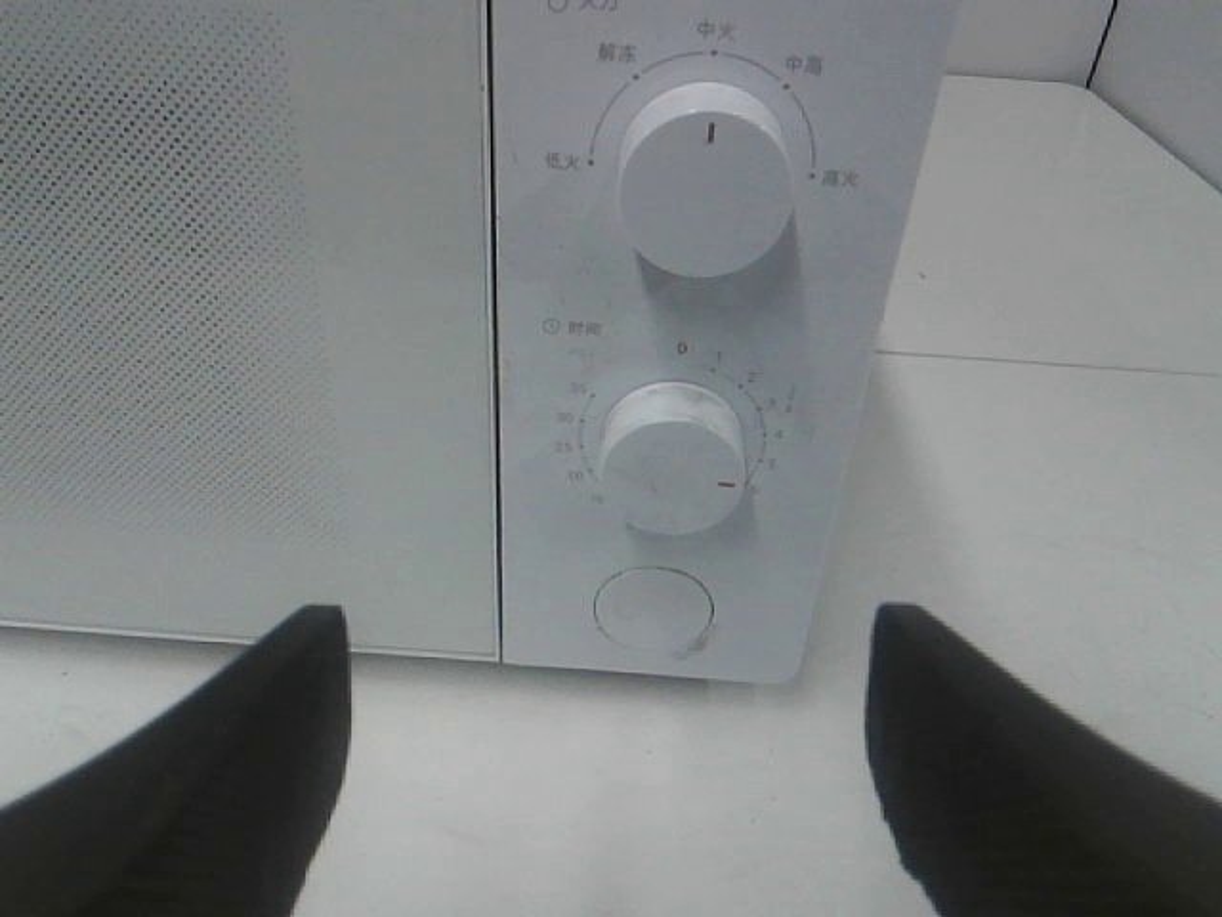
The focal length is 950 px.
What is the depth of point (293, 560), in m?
0.286
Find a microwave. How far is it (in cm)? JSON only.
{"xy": [451, 319], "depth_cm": 23.7}
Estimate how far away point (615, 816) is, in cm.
28.3
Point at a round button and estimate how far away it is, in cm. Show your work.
Position in the image: (655, 610)
Edge pixels: (594, 604), (712, 614)
Size in pixels = sqrt((712 - 594)^2 + (614 - 604)^2) = 118 px
True size: about 3.6 cm
Distance = focal length * true size / size in pixels = 950 * 3.6 / 118 = 29.0 cm
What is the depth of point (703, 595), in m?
0.283
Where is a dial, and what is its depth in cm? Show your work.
Position in the image: (707, 186)
Edge pixels: (705, 83), (705, 276)
Size in pixels = 276 - 83 = 193 px
True size: about 3.9 cm
Distance = focal length * true size / size in pixels = 950 * 3.9 / 193 = 19.2 cm
